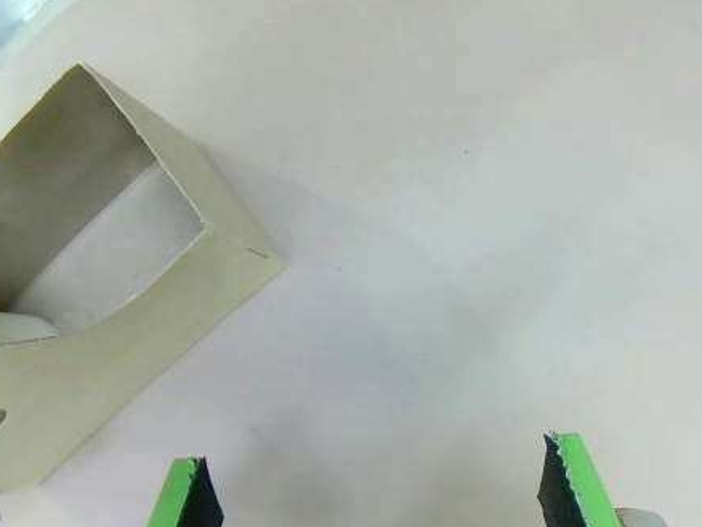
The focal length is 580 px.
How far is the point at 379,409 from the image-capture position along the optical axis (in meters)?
0.239

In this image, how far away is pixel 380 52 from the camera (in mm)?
263

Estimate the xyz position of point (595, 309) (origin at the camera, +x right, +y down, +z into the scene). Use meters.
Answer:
(0.103, 0.019, 0.230)

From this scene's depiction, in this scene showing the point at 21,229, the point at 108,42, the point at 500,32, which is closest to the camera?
the point at 21,229

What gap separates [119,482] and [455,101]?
0.240 meters

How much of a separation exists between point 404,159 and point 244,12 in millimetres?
118

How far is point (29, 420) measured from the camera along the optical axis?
19.6cm

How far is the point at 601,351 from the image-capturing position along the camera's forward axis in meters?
0.227

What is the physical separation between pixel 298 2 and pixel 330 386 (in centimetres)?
18.8

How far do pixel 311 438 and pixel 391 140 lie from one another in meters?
0.136

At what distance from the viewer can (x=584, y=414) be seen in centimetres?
22.5

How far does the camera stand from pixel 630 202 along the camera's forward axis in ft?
0.767

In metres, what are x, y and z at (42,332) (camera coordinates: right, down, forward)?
(-0.150, 0.031, 0.254)

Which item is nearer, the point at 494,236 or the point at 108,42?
the point at 494,236

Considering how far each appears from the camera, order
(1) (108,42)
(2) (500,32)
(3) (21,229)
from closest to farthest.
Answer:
(3) (21,229) → (2) (500,32) → (1) (108,42)

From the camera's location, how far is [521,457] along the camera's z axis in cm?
22.6

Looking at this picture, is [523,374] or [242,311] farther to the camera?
[242,311]

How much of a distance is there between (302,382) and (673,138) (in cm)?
20.2

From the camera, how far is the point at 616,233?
0.764ft

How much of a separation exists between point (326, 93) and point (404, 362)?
0.420 ft

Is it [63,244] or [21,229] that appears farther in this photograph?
[63,244]

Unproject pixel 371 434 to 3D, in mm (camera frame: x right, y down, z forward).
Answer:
(8, 72, 238)

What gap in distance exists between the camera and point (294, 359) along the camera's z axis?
248 mm
